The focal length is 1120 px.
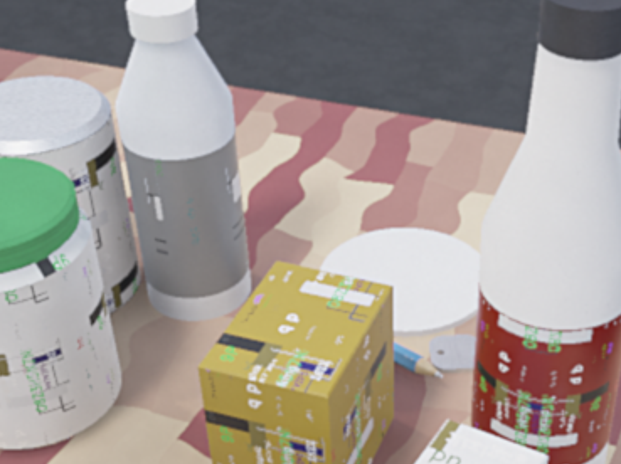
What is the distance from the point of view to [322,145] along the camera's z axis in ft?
2.450

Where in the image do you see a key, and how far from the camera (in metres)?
(453,353), 0.561 metres

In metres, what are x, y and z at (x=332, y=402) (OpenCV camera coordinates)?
(0.008, 0.066, 0.433)

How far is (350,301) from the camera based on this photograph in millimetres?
475

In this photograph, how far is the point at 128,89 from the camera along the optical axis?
21.29 inches

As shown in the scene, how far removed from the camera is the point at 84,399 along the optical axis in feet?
1.703

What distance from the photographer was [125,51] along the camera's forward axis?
99.17 inches

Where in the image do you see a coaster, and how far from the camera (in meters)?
(416, 274), 0.617 meters

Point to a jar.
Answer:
(7, 300)

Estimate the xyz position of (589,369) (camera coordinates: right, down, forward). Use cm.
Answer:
(10.5, 5.2, 41.1)

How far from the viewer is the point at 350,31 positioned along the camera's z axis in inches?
101.49

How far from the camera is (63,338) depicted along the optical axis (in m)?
0.496

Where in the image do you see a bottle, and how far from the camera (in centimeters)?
[182, 163], 54.5 centimeters

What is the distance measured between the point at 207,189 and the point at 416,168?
200mm

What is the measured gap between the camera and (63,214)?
0.481 metres
